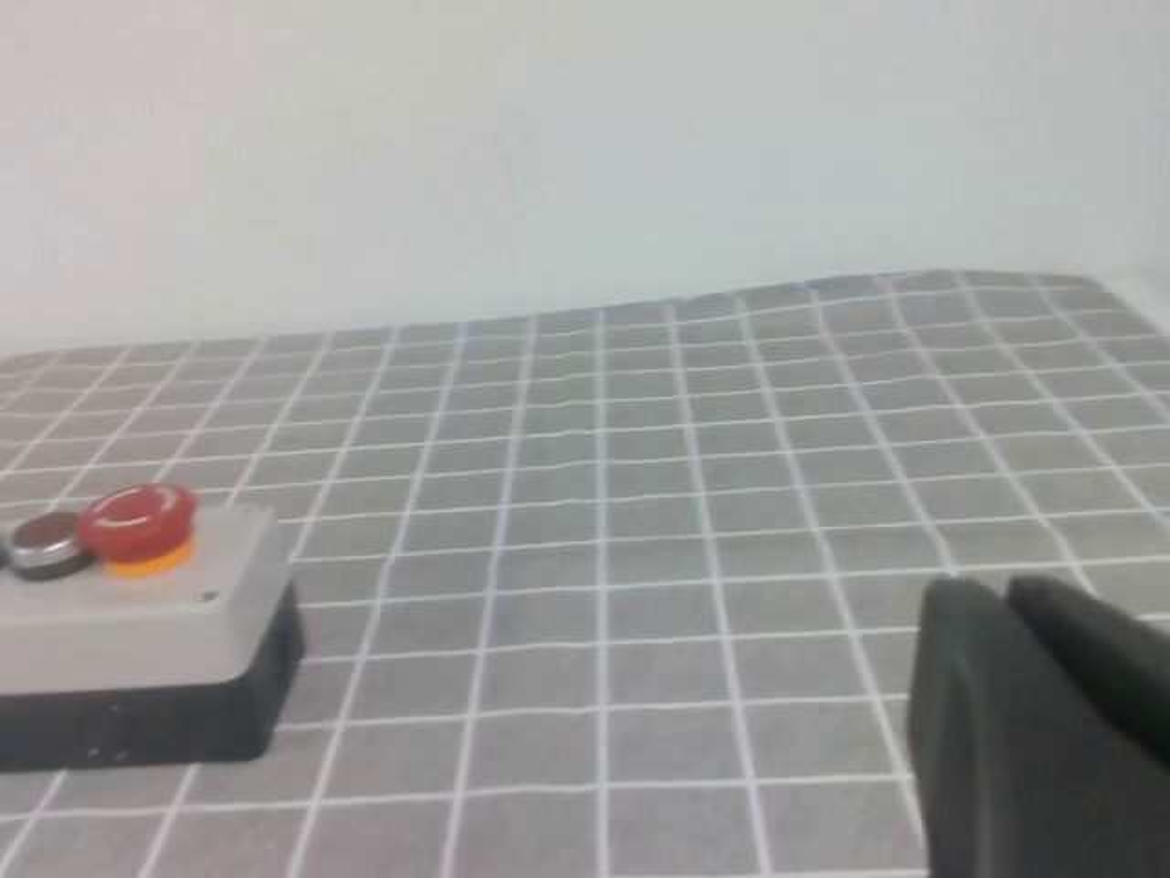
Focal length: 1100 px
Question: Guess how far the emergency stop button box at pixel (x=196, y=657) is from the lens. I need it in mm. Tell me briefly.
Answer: Close to 367 mm.

